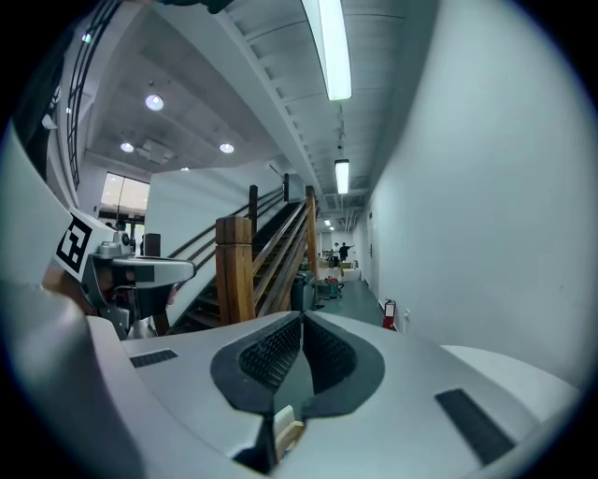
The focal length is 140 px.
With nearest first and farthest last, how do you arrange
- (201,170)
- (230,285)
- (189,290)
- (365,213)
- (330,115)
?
(230,285) → (330,115) → (189,290) → (201,170) → (365,213)

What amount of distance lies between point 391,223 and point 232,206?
285.4 centimetres

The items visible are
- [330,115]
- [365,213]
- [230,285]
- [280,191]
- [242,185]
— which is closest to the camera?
[230,285]

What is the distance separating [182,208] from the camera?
1641mm

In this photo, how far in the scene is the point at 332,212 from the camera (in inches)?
181.68

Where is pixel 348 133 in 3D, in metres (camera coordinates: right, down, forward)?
(0.621, -1.504, 1.611)

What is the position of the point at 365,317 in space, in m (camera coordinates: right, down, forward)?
(1.013, 1.223, 2.050)

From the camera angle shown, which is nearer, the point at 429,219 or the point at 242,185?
the point at 429,219

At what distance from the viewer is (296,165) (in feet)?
6.86

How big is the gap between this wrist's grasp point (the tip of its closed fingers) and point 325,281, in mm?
3094

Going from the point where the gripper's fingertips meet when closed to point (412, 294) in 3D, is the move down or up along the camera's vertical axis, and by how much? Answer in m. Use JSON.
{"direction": "down", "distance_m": 0.442}

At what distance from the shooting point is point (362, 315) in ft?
7.00

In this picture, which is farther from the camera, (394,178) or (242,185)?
(242,185)

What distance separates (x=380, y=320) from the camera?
188.9cm

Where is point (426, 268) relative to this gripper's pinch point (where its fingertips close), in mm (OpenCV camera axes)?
(981, 155, 799)

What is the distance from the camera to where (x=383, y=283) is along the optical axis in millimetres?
2193

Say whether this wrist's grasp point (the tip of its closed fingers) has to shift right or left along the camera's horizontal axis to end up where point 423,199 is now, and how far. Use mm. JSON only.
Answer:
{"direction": "right", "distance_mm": 961}

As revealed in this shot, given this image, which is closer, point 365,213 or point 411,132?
point 411,132

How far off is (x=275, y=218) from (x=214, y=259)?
7.564 feet

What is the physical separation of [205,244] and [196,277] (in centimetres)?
53.1

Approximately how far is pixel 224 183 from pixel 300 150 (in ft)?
5.47

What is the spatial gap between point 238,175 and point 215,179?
2.337 feet

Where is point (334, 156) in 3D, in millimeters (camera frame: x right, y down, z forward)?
(525, -1491, 2204)

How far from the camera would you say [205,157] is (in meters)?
1.99

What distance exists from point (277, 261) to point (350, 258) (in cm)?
433.5

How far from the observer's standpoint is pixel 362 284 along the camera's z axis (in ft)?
13.23

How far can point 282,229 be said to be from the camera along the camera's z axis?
146.7cm
